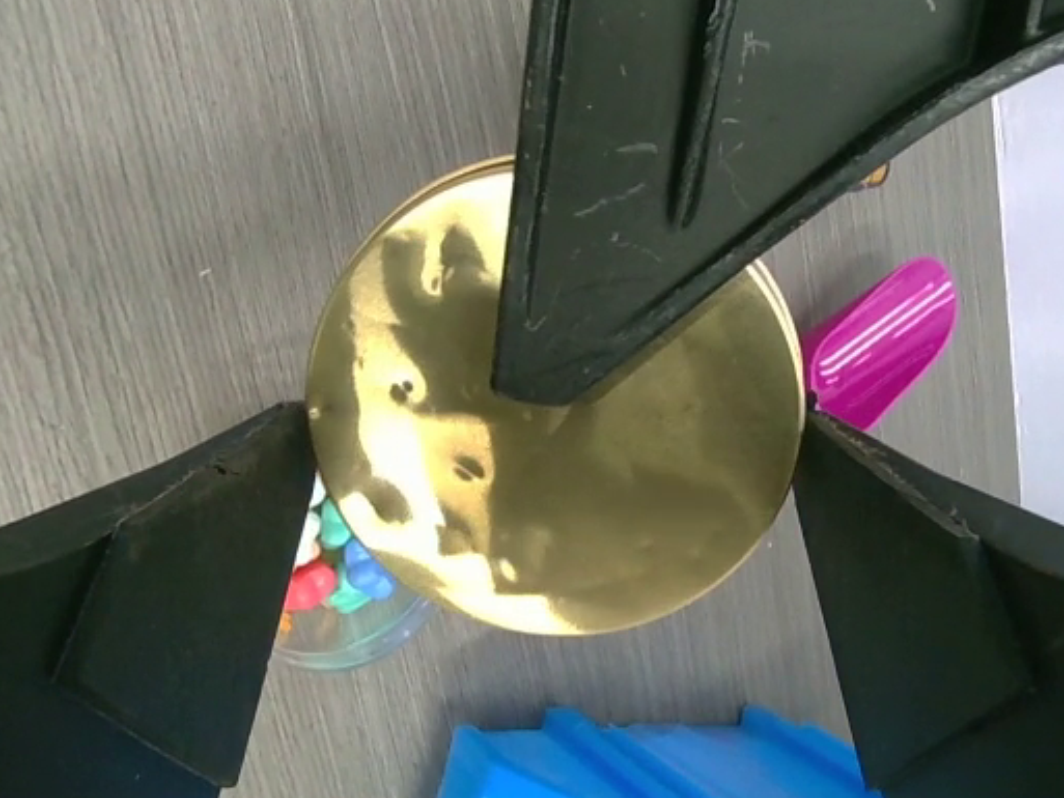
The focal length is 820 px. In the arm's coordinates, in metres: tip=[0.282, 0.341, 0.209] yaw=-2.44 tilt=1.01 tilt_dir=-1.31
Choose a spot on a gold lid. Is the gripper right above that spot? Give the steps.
Gold lid: at (592, 517)
Where the gripper would land: (550, 429)
Offset right in the image ≈ -0.001 m
Offset up in the image ≈ -0.014 m
Image right, in the arm's axes = (cos(yaw), sin(yaw)) = (cos(-2.44), sin(-2.44)) = (-0.764, -0.645)
Image up, in the arm's axes = (-sin(yaw), cos(yaw)) = (0.645, -0.764)
Move = offset right · image right + offset up · image up = -0.001 · (-0.764, -0.645) + (-0.014) · (0.645, -0.764) = (-0.008, 0.011) m
New position = tip + move = (0.282, 0.341) + (-0.008, 0.011) = (0.274, 0.352) m
Distance to move = √((-0.008)² + 0.011²) = 0.014 m
Lined up (within 0.02 m)? 0.014 < 0.02, so yes
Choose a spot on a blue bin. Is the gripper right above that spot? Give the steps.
Blue bin: at (762, 772)
Where the gripper would land: (550, 429)
Offset right in the image ≈ 0.209 m
Offset up in the image ≈ -0.190 m
Image right, in the arm's axes = (cos(yaw), sin(yaw)) = (cos(-2.44), sin(-2.44)) = (-0.764, -0.645)
Image up, in the arm's axes = (-sin(yaw), cos(yaw)) = (0.645, -0.764)
Move = offset right · image right + offset up · image up = 0.209 · (-0.764, -0.645) + (-0.190) · (0.645, -0.764) = (-0.282, 0.010) m
New position = tip + move = (0.282, 0.341) + (-0.282, 0.010) = (0.000, 0.351) m
Distance to move = √((-0.282)² + 0.010²) = 0.282 m
Lined up (within 0.02 m)? 0.282 ≥ 0.02, so no
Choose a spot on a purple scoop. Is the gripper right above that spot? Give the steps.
Purple scoop: at (868, 353)
Where the gripper would land: (550, 429)
Offset right in the image ≈ 0.299 m
Offset up in the image ≈ 0.007 m
Image right, in the arm's axes = (cos(yaw), sin(yaw)) = (cos(-2.44), sin(-2.44)) = (-0.764, -0.645)
Image up, in the arm's axes = (-sin(yaw), cos(yaw)) = (0.645, -0.764)
Move = offset right · image right + offset up · image up = 0.299 · (-0.764, -0.645) + 0.007 · (0.645, -0.764) = (-0.224, -0.198) m
New position = tip + move = (0.282, 0.341) + (-0.224, -0.198) = (0.058, 0.143) m
Distance to move = √((-0.224)² + (-0.198)²) = 0.299 m
Lined up (within 0.02 m)? 0.299 ≥ 0.02, so no
